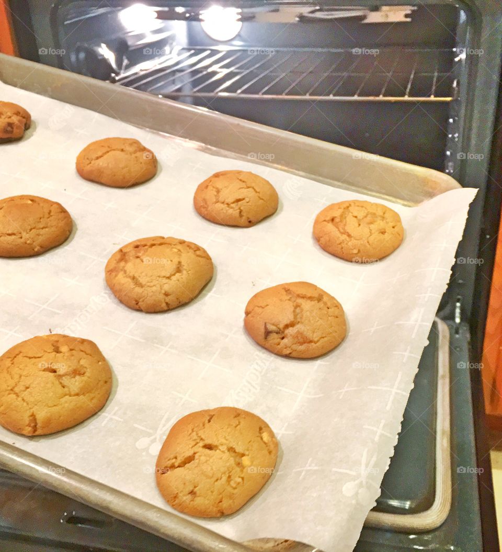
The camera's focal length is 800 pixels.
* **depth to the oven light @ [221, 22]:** 1.27 metres
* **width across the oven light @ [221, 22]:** 0.07 metres
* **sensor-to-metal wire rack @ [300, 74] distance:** 1.28 metres
